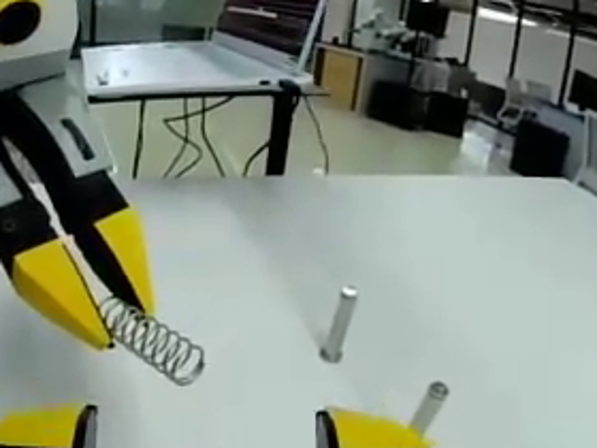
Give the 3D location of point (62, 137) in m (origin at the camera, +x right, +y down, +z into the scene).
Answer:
(-0.105, -0.040, 0.181)

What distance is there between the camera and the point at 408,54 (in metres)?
4.78

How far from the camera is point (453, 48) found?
577.3 centimetres

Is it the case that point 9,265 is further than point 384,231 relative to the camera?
No

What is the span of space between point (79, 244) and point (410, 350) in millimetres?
259

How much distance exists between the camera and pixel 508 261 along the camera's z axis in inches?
20.35

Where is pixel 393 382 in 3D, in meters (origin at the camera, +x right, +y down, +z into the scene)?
(0.071, 0.111, 0.303)

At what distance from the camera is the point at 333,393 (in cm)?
28.5

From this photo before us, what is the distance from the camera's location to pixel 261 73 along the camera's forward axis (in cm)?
51.7

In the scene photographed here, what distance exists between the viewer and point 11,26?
0.14m

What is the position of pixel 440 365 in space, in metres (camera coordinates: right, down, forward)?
(0.114, 0.107, 0.327)

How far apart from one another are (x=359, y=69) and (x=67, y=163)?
4899mm

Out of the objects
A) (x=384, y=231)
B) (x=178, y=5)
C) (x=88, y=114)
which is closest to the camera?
(x=88, y=114)

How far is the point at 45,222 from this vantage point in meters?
0.16

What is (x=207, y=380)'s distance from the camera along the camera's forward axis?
0.27 meters

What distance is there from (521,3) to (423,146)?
2.99 metres

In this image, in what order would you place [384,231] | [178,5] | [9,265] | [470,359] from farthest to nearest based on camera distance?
[178,5] → [384,231] → [470,359] → [9,265]

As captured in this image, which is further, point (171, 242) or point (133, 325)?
point (171, 242)

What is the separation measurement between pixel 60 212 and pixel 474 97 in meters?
6.01

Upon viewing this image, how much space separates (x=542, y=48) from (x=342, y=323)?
625.5 centimetres

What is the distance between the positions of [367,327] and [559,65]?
6.14 meters

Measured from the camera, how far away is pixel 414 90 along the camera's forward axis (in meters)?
4.68

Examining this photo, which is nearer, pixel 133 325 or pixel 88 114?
pixel 133 325
